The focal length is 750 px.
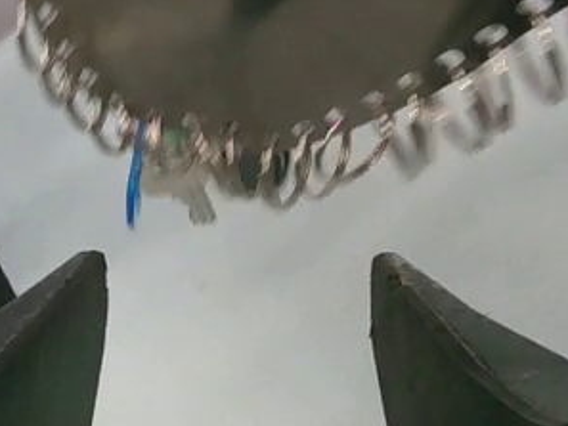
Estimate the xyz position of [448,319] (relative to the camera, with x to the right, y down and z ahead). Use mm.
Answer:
(23, 15, 109)

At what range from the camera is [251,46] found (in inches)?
5.97

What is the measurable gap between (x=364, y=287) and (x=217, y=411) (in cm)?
9.9

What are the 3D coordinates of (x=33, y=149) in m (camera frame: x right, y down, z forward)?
(-0.188, -0.047, 0.550)

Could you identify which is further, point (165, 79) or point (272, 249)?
point (272, 249)

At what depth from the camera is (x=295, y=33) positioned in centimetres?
14.7

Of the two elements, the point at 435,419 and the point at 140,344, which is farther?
the point at 140,344

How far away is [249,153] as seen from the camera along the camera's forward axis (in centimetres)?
17.3

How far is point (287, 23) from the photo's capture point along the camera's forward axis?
0.146 meters

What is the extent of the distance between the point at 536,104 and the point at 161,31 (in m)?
0.317

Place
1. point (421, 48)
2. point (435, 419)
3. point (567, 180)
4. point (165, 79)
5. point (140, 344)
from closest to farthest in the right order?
1. point (435, 419)
2. point (421, 48)
3. point (165, 79)
4. point (567, 180)
5. point (140, 344)

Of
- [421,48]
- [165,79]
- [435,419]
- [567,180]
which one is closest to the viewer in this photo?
[435,419]

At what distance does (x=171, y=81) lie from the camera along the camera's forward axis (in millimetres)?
165

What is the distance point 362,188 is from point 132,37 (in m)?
0.283

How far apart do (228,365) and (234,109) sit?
25.3 centimetres

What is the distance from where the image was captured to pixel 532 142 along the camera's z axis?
1.350ft

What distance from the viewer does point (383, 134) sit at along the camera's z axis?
15.9 cm

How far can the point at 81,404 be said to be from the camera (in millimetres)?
126

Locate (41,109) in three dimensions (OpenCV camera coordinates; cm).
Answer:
(-19.0, -8.1, 57.3)

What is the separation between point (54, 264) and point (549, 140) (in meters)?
0.307

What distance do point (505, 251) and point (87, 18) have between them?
0.907 feet

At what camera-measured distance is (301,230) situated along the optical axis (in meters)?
0.428

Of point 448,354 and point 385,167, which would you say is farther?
point 385,167
